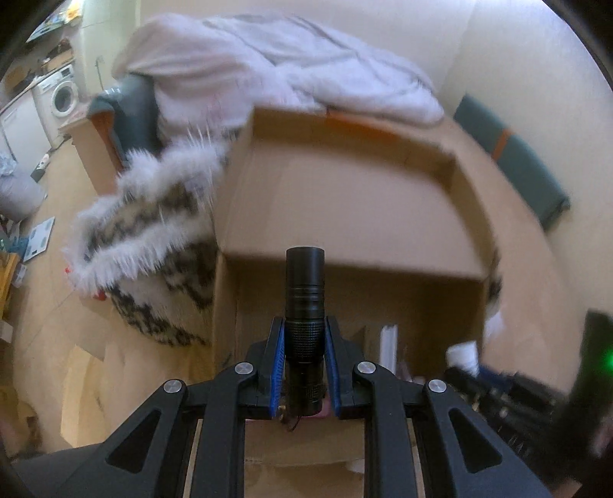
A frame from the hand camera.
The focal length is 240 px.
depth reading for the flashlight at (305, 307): 107 millimetres
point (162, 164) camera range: 191 millimetres
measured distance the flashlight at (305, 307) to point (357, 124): 246 millimetres
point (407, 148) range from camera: 271 millimetres
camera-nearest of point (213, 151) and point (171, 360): Point (213, 151)
